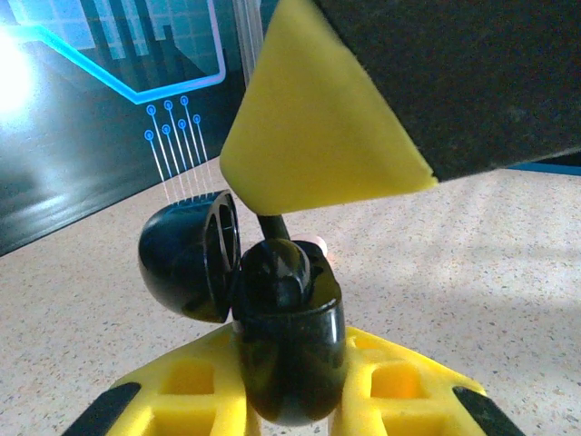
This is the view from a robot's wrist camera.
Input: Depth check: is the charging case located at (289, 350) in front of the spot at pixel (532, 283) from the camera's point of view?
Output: Yes
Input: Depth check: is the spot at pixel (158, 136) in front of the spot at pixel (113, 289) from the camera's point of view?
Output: No
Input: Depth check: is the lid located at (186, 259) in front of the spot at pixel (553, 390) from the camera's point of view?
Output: Yes
